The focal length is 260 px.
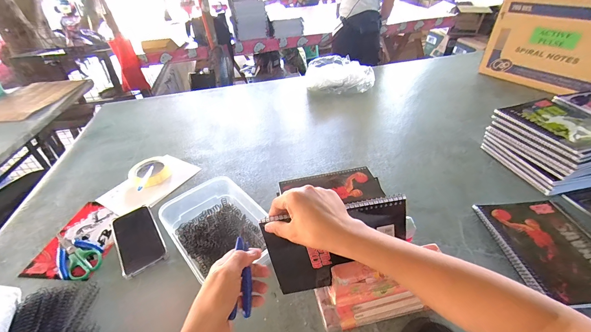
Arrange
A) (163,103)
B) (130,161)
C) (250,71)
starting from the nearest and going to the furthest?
1. (130,161)
2. (163,103)
3. (250,71)

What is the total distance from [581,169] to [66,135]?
3.08m

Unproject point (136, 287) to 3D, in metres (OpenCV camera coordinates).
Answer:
(-0.284, 0.218, 0.472)

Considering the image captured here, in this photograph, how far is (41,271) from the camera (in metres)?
0.52

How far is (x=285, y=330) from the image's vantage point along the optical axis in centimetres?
40.4

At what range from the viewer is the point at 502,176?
0.64 m

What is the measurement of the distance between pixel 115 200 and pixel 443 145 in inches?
35.67

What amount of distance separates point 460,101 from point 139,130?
47.67 inches

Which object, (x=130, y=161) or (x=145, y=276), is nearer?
(x=145, y=276)

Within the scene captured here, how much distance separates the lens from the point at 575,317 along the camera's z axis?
24.0 cm

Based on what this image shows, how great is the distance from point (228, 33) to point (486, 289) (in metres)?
2.27

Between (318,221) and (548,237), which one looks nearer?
(318,221)

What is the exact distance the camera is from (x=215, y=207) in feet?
1.98

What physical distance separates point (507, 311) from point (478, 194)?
0.42 metres

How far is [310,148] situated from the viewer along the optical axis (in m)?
0.78

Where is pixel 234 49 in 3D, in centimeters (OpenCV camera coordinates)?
(-49.0, -93.1, 210.3)

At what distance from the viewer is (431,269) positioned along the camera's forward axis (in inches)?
10.71

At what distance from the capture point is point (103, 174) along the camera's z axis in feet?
2.49

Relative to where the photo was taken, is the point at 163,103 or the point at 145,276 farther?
the point at 163,103

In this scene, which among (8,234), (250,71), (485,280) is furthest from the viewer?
(250,71)

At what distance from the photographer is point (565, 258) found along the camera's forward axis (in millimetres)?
438

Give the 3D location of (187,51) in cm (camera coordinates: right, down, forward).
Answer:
(-78.7, -83.0, 191.9)

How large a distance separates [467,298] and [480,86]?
1.16 metres
